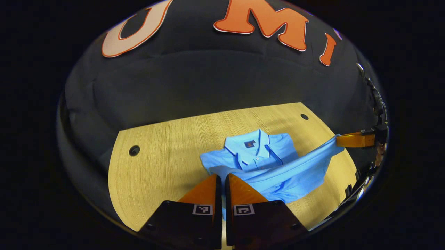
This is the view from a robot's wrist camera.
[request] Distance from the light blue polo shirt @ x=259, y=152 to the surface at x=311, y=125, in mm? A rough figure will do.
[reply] around 410 mm
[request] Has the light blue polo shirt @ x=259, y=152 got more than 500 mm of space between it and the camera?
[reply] no
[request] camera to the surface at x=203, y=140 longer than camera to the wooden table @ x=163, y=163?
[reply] yes
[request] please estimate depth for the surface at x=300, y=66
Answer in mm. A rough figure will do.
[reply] around 328 mm
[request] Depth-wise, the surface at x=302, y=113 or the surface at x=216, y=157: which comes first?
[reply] the surface at x=216, y=157
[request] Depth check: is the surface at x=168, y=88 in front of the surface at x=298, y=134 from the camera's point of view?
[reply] yes
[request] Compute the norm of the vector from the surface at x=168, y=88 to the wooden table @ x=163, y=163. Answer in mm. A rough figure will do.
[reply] around 295 mm
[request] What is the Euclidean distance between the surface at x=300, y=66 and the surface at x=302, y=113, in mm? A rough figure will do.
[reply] around 335 mm
